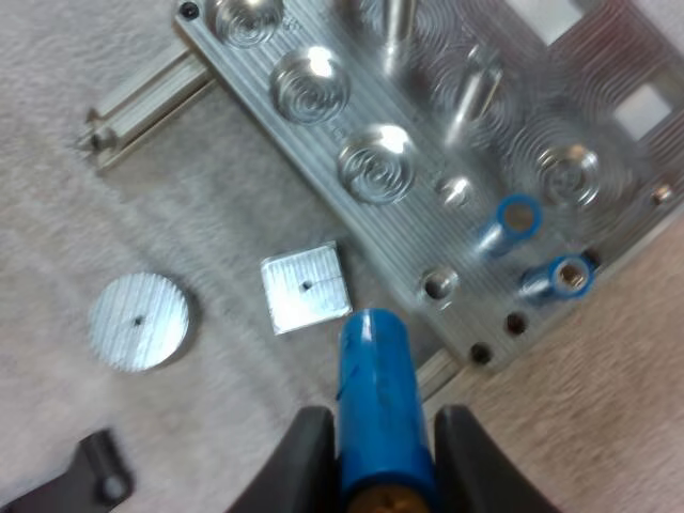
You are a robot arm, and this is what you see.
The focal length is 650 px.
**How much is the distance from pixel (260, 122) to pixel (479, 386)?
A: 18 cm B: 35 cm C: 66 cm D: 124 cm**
A

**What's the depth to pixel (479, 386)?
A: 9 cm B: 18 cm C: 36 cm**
C

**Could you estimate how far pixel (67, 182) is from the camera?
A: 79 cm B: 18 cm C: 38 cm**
C

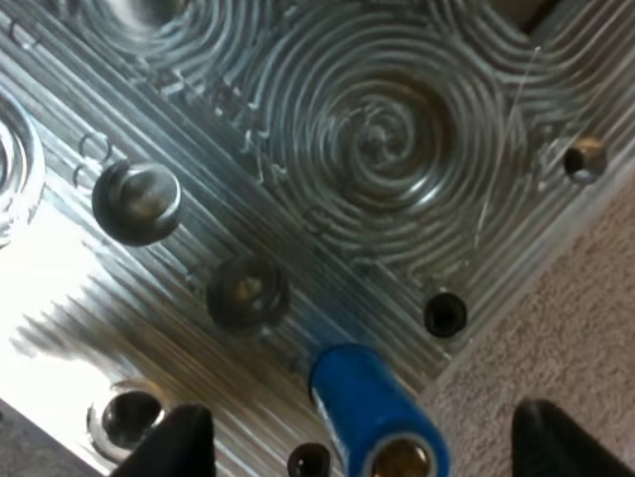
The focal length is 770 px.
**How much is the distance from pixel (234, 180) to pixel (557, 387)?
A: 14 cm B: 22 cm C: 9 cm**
A

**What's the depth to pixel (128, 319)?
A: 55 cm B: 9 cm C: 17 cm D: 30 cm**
C

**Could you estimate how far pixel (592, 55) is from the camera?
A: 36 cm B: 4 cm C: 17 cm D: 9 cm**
C

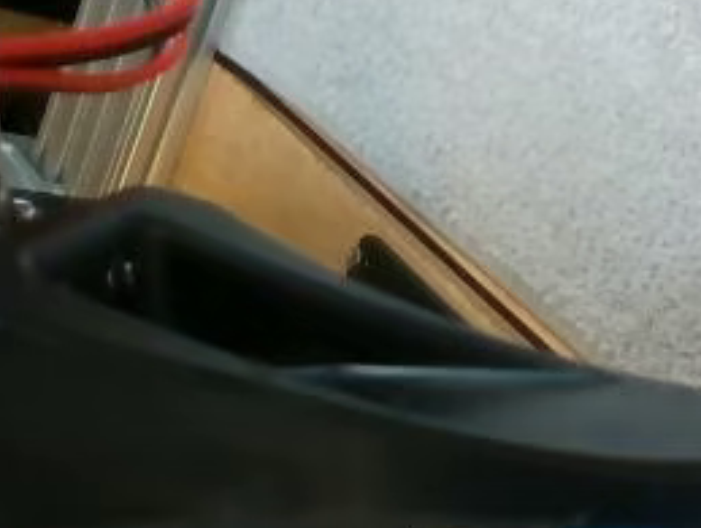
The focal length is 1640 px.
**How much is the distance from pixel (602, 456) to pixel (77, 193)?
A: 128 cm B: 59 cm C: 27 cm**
B

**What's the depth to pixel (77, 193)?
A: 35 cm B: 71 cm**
B

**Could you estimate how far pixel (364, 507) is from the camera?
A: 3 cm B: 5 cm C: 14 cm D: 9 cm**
C

